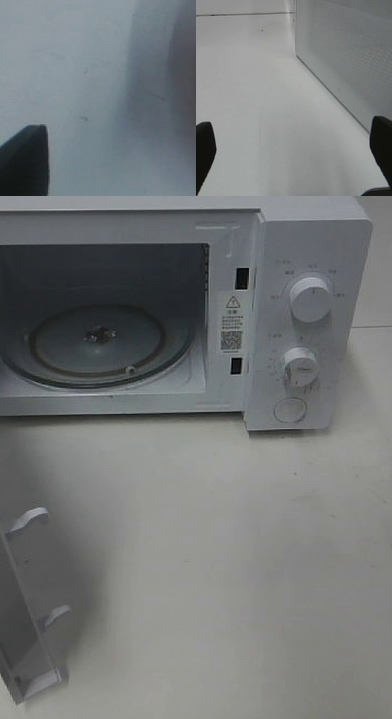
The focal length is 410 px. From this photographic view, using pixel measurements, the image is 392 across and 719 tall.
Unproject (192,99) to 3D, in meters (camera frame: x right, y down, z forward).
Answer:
(0.054, 0.001, 0.233)

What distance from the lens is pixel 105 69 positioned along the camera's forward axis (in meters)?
0.233

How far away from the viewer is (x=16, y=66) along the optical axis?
0.234 meters

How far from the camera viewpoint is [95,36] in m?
0.231

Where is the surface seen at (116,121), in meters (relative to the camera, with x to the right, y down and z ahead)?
(0.010, 0.013, 0.235)

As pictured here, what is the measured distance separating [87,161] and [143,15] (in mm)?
88

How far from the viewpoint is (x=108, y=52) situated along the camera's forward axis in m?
0.232

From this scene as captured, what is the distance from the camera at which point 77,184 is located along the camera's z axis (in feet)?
0.782

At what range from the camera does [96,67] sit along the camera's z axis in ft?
0.764

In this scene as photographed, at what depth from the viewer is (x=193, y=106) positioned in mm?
233

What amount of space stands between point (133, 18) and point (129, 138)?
0.068 metres

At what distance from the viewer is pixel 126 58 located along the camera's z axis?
0.761 feet

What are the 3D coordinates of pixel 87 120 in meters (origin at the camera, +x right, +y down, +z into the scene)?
(-0.006, 0.012, 0.235)

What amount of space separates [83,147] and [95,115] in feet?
0.061

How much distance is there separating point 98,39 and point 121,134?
0.180 ft

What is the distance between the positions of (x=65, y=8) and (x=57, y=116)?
6.0cm

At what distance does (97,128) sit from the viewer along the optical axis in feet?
0.773

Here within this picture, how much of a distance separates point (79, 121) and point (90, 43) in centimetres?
4.4
